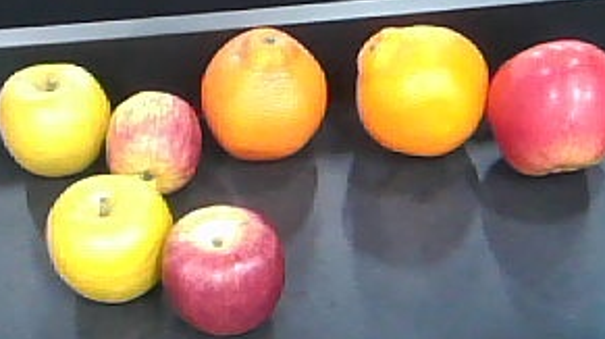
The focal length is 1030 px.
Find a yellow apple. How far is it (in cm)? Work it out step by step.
Location: (53, 111)
Opposite edges: (53, 63), (53, 175)
Size in pixels = 175 - 63 = 112 px
True size ≈ 8.0 cm
Depth = focal length × true size / size in pixels = 1030 × 8.0 / 112 = 73.6 cm
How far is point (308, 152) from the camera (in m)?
0.767
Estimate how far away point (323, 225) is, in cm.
71.4
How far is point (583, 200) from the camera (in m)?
0.719
